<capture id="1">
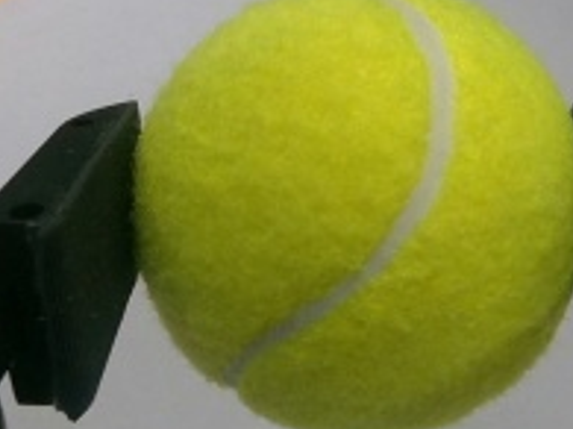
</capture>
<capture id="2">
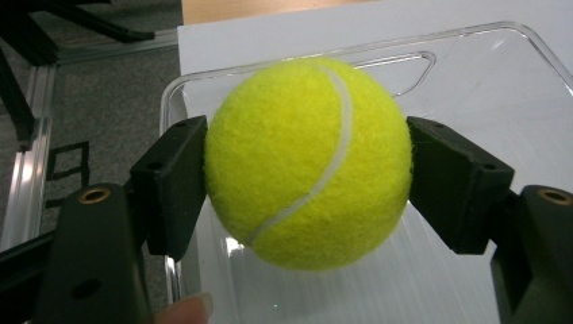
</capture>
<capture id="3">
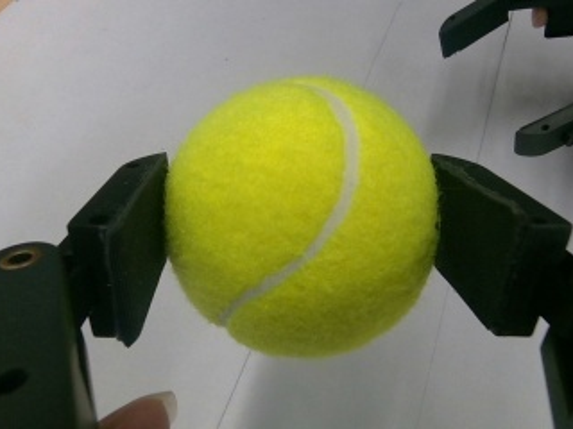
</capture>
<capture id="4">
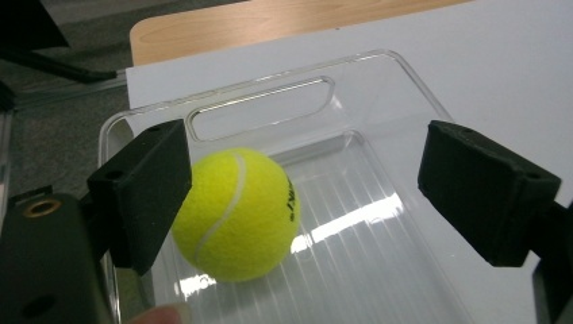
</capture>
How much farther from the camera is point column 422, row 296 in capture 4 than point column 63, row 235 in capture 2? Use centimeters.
11 cm
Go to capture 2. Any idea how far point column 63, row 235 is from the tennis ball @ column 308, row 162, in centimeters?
approx. 6 cm
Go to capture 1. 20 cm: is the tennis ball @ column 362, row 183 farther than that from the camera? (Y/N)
N
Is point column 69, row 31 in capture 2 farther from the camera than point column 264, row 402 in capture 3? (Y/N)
Y
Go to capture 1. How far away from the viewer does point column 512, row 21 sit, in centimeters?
approx. 36 cm
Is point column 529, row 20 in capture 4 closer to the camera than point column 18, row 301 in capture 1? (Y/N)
N
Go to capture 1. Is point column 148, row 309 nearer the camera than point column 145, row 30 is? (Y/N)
Y
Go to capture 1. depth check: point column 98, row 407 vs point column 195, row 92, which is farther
point column 98, row 407
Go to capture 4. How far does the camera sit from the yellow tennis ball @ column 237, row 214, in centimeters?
approx. 13 cm
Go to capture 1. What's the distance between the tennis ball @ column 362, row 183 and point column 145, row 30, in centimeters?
approx. 30 cm
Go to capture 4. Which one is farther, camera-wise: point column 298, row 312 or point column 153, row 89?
point column 153, row 89
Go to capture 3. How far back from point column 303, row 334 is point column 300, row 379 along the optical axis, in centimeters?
approx. 12 cm
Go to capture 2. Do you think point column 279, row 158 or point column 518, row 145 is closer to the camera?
point column 279, row 158
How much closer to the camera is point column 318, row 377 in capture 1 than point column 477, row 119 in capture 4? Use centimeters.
15 cm
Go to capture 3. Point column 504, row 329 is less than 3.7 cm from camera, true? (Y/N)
N
